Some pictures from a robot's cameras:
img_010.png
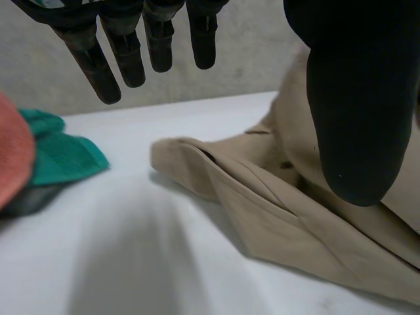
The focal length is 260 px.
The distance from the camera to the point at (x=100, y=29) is 62 cm.
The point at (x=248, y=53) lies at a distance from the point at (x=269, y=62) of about 7 cm.
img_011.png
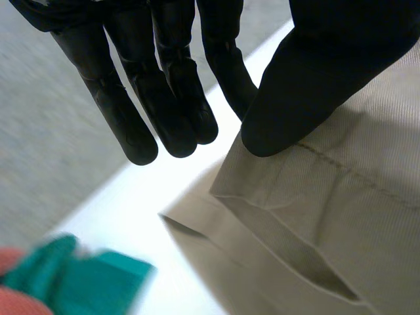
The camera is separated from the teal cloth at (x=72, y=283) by 26 cm.
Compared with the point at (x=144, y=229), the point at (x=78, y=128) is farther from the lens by 22 cm.
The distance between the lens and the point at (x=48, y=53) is 52 cm.
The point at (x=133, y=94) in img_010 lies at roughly 71 cm from the camera.
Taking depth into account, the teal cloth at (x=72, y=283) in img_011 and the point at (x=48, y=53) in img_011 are 47 cm apart.
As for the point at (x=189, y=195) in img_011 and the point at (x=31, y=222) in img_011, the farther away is the point at (x=31, y=222) in img_011.
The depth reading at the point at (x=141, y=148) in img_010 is 43 cm.
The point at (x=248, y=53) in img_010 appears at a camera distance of 77 cm.
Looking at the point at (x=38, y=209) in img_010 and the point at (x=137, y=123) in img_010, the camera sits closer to the point at (x=38, y=209) in img_010.
